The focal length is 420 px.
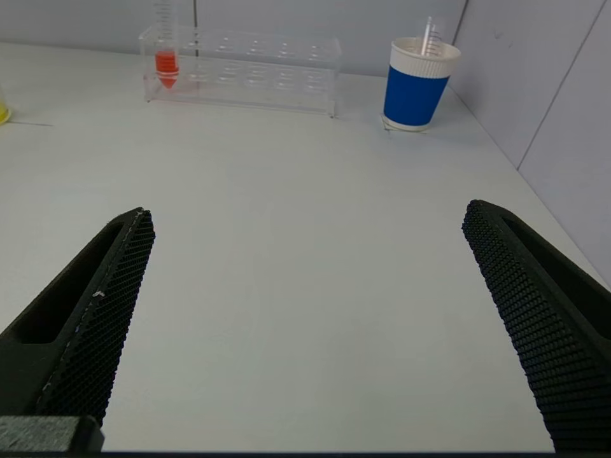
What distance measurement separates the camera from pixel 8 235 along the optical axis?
0.29 metres

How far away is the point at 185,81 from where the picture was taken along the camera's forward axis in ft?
1.68

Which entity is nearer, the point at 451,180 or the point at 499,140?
the point at 451,180

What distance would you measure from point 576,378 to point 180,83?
0.52m

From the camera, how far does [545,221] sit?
397mm

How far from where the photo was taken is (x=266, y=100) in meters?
0.53

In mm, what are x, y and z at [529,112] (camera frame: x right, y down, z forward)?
(237, -124, 458)

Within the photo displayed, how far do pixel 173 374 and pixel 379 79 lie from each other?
0.57 metres

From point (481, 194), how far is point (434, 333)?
19.7 centimetres

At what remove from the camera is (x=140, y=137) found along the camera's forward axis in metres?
0.43

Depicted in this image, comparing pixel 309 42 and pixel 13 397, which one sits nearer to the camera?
pixel 13 397

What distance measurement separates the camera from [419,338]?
10.62 inches

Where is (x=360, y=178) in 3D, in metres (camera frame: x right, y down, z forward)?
(0.053, -0.050, 0.415)

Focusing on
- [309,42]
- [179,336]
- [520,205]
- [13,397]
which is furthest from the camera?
[309,42]

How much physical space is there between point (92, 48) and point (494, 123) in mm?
603

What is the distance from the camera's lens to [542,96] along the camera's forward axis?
0.44 meters

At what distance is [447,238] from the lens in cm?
35.7

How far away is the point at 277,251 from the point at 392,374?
0.12m

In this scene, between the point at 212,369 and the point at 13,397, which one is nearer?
the point at 13,397

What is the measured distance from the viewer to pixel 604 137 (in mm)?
355

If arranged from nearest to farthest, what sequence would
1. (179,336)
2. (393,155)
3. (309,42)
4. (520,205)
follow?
(179,336) → (520,205) → (393,155) → (309,42)

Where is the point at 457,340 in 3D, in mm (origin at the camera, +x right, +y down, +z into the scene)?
(98, 72, 273)

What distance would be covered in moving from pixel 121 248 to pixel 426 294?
24.3 centimetres
